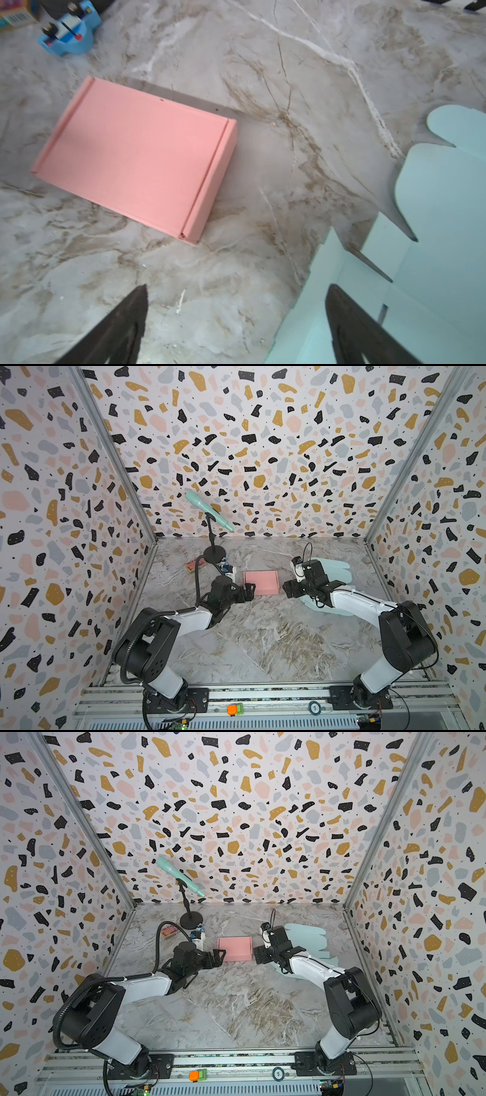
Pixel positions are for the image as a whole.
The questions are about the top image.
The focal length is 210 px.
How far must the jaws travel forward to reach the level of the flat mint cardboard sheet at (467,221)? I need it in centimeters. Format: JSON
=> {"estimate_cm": 8}
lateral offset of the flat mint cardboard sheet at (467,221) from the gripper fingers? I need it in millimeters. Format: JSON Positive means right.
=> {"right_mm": 202}
